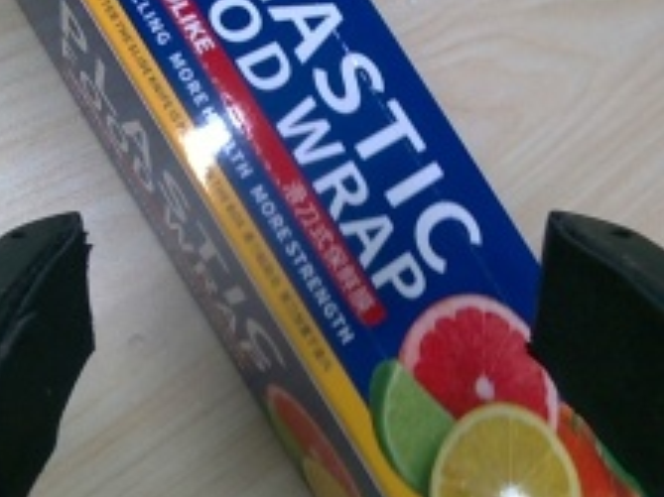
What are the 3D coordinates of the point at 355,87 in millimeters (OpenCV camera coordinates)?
(4, -30, 121)

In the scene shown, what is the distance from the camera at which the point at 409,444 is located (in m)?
0.113

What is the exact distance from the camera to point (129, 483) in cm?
14.6

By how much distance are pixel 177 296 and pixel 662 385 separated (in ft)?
0.355

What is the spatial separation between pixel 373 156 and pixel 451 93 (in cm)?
8.4

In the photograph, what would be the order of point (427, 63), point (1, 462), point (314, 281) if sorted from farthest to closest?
point (427, 63) → point (314, 281) → point (1, 462)

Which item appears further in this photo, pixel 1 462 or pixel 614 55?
pixel 614 55

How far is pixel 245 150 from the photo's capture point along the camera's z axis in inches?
4.41

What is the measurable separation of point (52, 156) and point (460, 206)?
0.316 feet

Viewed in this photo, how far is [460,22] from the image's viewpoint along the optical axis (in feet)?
0.654

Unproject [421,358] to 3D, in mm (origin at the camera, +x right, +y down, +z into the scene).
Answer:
(15, 19, 116)

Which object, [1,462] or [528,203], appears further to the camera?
[528,203]

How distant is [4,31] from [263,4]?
76mm

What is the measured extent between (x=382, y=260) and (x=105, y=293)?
0.072 metres

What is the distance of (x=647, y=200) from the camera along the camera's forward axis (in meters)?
0.214

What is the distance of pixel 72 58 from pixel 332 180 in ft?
0.215

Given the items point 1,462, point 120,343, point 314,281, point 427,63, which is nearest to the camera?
point 1,462

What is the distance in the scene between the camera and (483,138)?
0.196 meters

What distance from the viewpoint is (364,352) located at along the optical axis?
0.113m

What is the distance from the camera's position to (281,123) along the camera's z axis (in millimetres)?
115

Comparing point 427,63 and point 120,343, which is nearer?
point 120,343

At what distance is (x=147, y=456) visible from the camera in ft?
0.487

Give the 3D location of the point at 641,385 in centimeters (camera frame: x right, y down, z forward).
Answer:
(3.6, 1.6, 8.1)
